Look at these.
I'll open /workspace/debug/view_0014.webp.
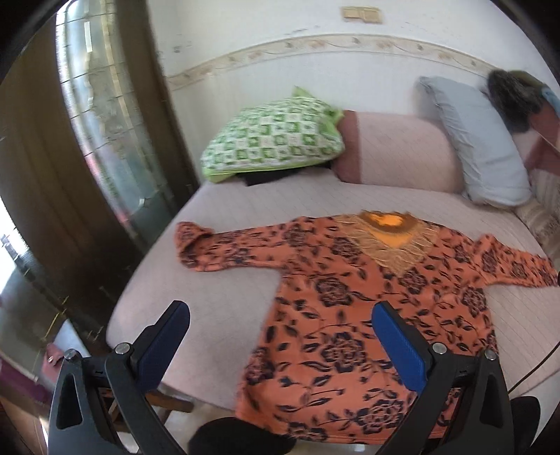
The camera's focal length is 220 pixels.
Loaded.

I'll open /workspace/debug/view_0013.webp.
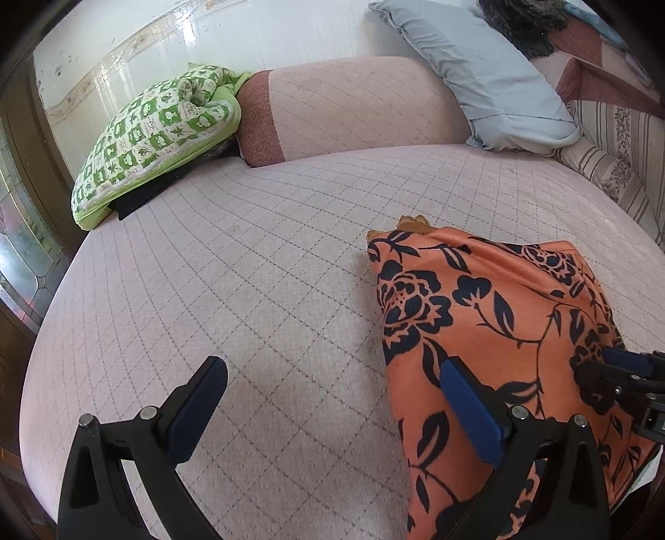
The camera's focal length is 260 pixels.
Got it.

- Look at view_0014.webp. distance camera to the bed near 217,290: 43.8 centimetres
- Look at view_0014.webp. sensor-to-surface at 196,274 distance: 48.1 centimetres
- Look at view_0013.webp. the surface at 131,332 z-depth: 22.7 centimetres
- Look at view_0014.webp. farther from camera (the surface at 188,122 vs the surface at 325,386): the surface at 188,122
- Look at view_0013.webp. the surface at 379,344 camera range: 19.4 centimetres
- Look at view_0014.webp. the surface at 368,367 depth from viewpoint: 26.9 centimetres
